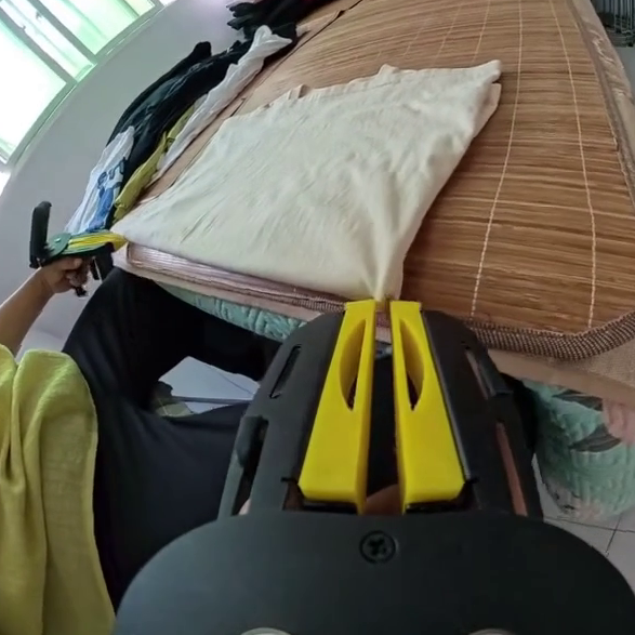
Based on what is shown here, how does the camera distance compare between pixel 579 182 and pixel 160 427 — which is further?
pixel 160 427

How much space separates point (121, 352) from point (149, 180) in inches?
26.97

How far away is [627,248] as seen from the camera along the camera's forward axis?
0.412 feet

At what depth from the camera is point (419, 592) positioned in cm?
3.5

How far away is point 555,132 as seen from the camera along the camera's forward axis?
215 mm

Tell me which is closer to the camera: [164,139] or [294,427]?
[294,427]

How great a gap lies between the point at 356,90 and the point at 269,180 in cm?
24.0

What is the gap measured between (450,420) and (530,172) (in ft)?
0.85

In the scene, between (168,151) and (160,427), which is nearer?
(160,427)

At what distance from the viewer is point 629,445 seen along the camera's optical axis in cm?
14.1

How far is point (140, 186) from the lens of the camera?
0.90m

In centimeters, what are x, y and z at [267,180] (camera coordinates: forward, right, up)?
(42.2, -7.9, 19.8)

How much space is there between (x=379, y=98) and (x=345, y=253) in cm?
33.8

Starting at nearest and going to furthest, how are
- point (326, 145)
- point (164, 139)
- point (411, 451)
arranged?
point (411, 451)
point (326, 145)
point (164, 139)

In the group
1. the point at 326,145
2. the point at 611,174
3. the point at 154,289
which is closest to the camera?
the point at 611,174

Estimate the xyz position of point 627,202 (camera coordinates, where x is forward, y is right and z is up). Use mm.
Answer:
(139, 231, 93)

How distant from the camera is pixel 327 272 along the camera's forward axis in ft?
0.79

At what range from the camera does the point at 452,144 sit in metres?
0.25

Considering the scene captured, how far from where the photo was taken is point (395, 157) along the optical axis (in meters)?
0.29

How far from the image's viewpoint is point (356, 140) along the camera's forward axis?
1.196ft

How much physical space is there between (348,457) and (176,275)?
1.406ft

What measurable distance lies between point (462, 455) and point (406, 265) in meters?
0.17

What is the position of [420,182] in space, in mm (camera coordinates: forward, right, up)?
(237, 85, 119)
